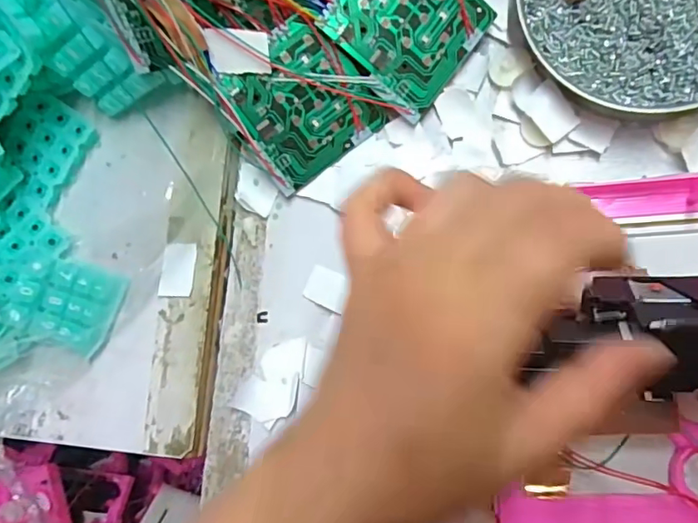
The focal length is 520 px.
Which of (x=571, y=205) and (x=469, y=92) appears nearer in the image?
(x=571, y=205)

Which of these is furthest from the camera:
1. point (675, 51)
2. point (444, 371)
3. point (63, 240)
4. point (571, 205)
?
point (63, 240)

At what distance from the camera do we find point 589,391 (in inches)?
6.13

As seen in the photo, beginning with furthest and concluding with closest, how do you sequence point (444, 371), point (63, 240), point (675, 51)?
point (63, 240)
point (675, 51)
point (444, 371)

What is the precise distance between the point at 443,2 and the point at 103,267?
24.0 cm

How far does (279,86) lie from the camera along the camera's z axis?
0.292 m

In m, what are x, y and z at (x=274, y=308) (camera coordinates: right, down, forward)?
(-0.042, 0.028, 0.308)

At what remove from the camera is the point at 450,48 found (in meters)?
0.285

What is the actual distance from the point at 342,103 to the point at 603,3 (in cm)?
15.1

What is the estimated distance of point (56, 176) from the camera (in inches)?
13.23

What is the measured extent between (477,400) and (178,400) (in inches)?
8.30

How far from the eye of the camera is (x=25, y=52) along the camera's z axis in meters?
0.292

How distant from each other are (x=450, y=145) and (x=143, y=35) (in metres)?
0.168

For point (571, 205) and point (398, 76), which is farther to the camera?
point (398, 76)

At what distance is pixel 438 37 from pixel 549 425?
216 millimetres

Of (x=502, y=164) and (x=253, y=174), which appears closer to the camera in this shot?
(x=502, y=164)

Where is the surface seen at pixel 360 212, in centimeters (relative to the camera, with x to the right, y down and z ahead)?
(0.5, -1.8, 19.4)

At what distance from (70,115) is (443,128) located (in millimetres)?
221

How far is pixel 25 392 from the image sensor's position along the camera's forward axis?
0.319m

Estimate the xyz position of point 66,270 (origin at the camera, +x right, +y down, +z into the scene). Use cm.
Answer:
(-15.9, 0.6, 32.0)

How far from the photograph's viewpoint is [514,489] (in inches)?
8.89

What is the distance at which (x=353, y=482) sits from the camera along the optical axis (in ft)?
0.516

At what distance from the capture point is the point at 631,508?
214mm
